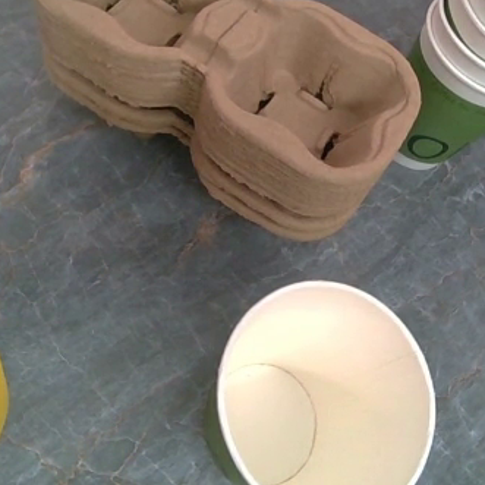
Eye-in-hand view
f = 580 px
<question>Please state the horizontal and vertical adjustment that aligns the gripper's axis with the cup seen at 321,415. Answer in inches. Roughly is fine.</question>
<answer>right: 1 in and down: 7 in</answer>
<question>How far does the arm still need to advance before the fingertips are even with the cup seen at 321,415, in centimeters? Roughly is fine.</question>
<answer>about 15 cm</answer>
